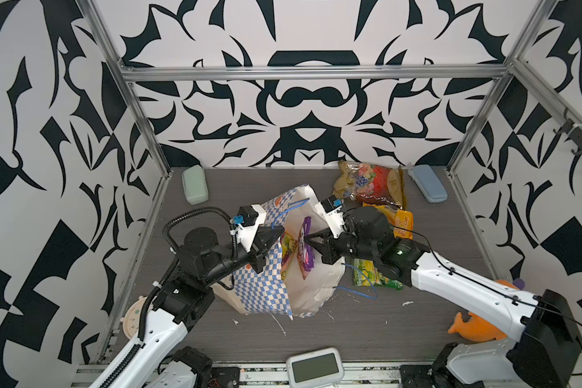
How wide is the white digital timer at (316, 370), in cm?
7.6
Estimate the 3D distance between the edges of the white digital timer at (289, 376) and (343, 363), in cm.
13.4
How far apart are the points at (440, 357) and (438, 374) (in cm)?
3.6
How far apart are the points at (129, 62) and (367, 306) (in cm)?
103.6
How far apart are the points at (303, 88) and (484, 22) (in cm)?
54.6
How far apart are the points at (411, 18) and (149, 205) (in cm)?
109.9
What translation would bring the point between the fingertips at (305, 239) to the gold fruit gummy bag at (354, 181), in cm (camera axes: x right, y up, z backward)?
19.5, 16.9, -37.7
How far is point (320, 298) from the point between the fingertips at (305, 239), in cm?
15.2
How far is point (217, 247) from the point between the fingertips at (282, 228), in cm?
19.4
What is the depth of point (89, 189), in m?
0.836
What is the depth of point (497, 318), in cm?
46.1
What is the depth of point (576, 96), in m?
0.721
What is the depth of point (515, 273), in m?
0.930
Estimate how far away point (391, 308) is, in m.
0.876
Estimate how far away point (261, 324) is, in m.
0.850
